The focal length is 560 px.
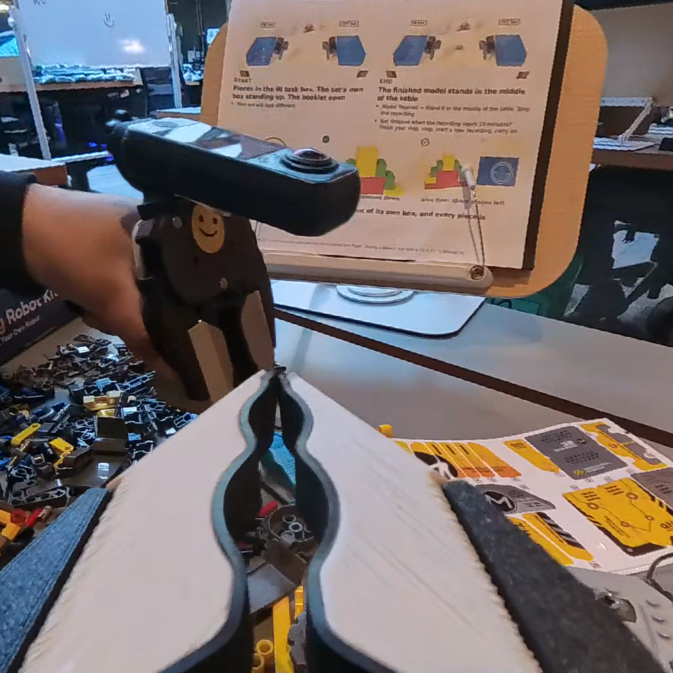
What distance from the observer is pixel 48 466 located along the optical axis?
32.7 cm

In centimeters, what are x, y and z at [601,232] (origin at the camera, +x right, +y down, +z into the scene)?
(89.7, -32.0, 214.9)

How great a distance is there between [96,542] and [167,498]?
14 mm

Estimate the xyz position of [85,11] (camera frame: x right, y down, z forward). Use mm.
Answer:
(-1303, -1602, 3111)

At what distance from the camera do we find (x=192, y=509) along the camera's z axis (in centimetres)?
8.6

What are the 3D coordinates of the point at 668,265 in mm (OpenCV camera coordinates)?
(1242, -229, 2366)

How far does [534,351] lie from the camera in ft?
1.762

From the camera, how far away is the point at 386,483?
0.096 meters

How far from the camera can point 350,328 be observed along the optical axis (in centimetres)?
57.3

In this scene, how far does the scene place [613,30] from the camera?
5.240 feet

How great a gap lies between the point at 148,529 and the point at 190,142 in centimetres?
22.0

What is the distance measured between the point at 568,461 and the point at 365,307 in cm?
29.1

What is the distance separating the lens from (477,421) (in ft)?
1.387

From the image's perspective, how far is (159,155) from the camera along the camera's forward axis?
27.2 centimetres

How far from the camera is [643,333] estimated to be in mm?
2217
